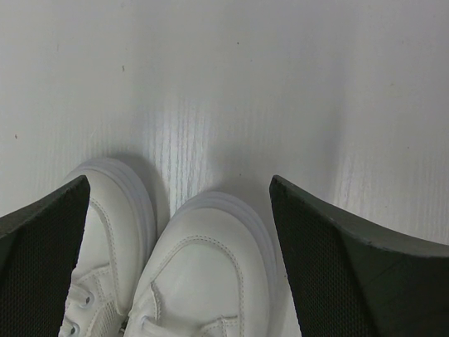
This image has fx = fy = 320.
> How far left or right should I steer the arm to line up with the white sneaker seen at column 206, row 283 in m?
Right: 0.016 m
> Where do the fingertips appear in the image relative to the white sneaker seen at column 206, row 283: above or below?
Above
